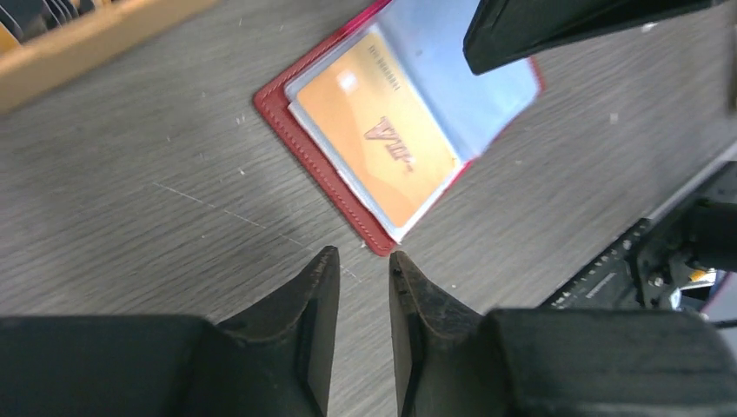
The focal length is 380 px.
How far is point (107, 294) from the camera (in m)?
0.150
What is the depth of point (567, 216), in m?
0.280
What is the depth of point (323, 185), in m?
0.182
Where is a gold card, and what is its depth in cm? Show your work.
Location: (361, 103)
Edges: (333, 62), (434, 191)
Apparent span = √((434 − 333)² + (191 − 62)²) = 164 px
Physical span ≈ 8.6 cm
Depth = focal length × physical span ÷ apparent span = 380 × 8.6 ÷ 164 = 19.9 cm
